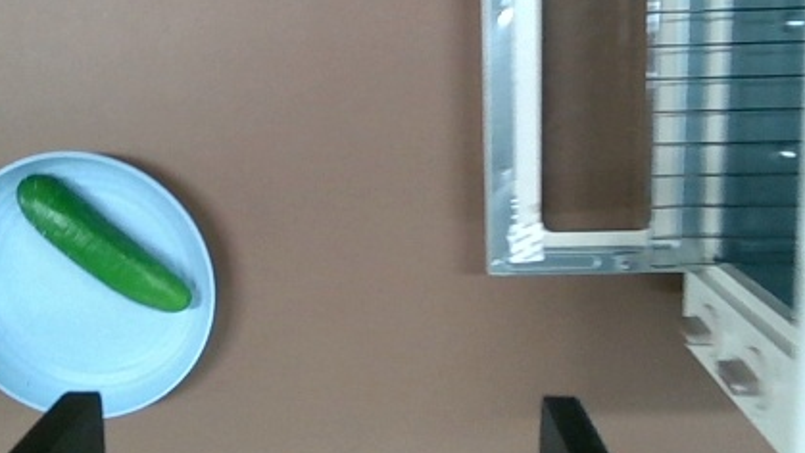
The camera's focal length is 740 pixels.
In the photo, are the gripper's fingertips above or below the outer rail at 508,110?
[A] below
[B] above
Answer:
A
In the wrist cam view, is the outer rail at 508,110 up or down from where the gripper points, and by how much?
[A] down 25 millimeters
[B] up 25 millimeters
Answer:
B
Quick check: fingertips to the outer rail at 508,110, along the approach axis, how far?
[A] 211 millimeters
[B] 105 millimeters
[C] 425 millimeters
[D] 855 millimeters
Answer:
C
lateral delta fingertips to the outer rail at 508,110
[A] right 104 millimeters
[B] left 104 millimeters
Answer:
A
